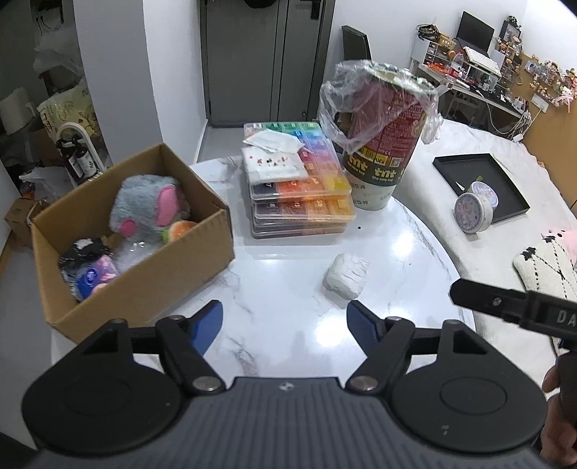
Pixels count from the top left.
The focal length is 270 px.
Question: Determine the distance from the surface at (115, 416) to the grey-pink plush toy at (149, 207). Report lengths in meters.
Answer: approx. 0.257 meters

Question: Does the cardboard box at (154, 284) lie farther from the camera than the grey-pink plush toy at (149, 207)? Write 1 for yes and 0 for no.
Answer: 0

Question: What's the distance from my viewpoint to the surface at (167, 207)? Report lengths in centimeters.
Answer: approx. 28.0 centimeters

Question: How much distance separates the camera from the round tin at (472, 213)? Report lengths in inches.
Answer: approx. 28.0 inches

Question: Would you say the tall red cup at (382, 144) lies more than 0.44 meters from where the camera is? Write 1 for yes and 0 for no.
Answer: 0

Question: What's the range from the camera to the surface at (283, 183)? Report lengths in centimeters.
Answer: approx. 33.0 centimeters

